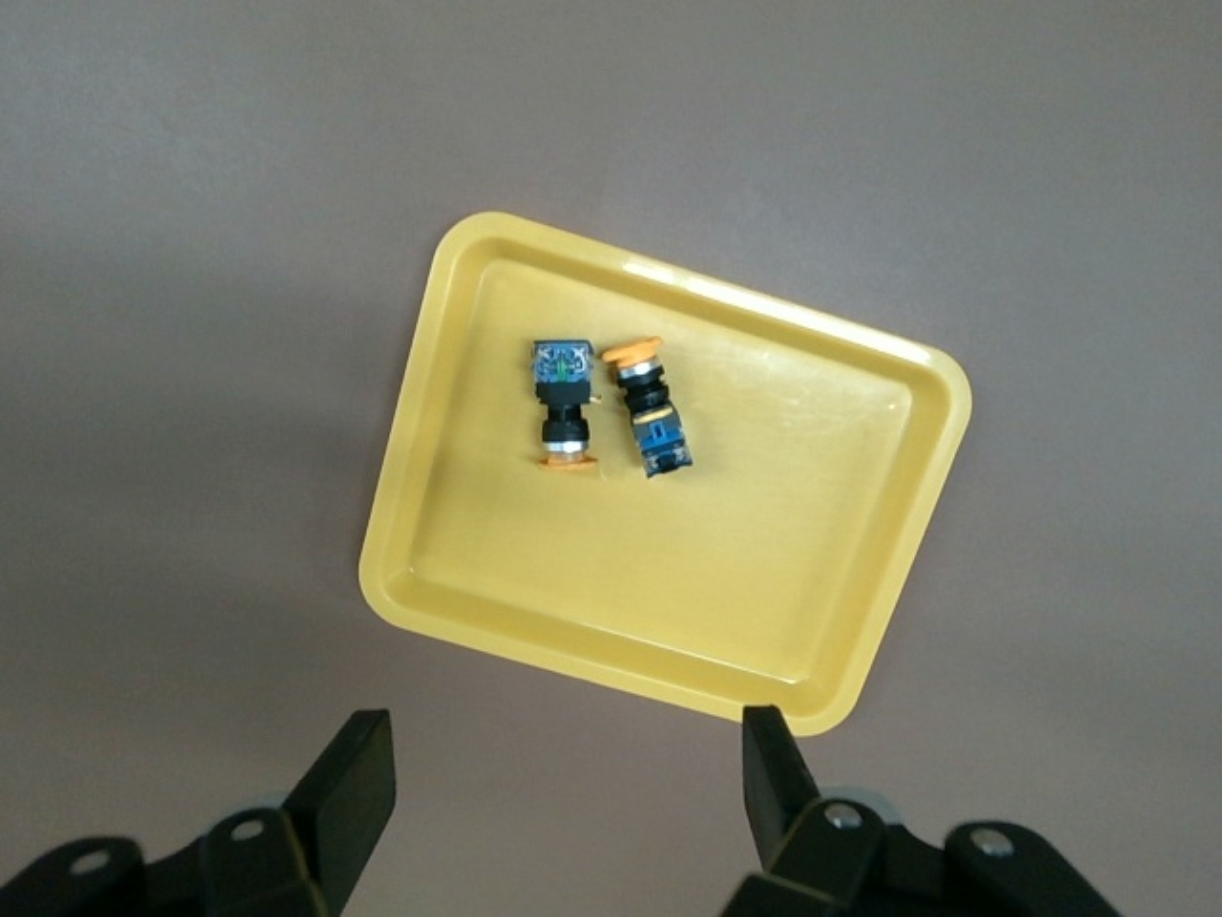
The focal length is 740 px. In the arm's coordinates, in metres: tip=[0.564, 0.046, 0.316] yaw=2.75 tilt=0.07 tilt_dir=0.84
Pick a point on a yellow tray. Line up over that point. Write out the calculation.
Yellow tray: at (722, 583)
Spot straight below the gripper: (605, 464)
Error right in the picture ≈ 0.077 m
Error up in the picture ≈ -0.082 m
Picture right, in the arm's axes = (cos(yaw), sin(yaw)) = (cos(2.75), sin(2.75)) = (-0.924, 0.382)
Picture up, in the arm's axes = (-sin(yaw), cos(yaw)) = (-0.382, -0.924)
Move = error right * picture right + error up * picture up = 0.077 * (-0.924, 0.382) + (-0.082) * (-0.382, -0.924) = (-0.040, 0.105) m
Target = tip + move = (0.564, 0.046) + (-0.040, 0.105) = (0.524, 0.151) m
Distance to move = sqrt((-0.040)^2 + 0.105^2) = 0.112 m
Lined up before the move (within 0.02 m)? 0.112 >= 0.02, so no
